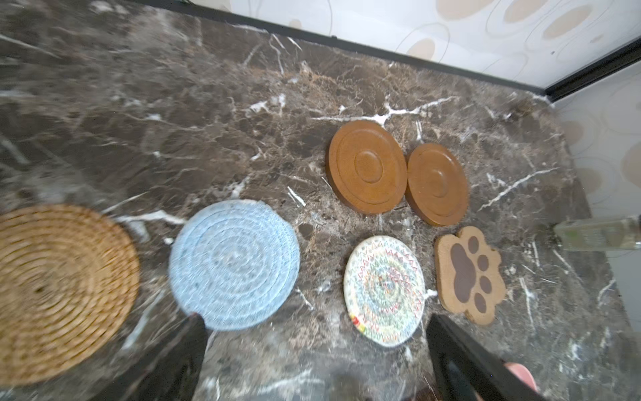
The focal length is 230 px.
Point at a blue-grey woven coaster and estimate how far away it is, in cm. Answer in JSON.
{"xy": [234, 258], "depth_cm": 19.7}
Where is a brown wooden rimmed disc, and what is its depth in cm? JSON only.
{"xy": [366, 167], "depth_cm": 27.1}
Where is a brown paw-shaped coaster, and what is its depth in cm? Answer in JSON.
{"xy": [470, 284], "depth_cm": 29.2}
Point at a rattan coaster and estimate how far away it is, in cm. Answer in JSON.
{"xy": [67, 254], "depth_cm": 16.0}
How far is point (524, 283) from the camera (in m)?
0.339
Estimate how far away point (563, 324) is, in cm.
35.1
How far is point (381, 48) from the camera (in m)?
0.365
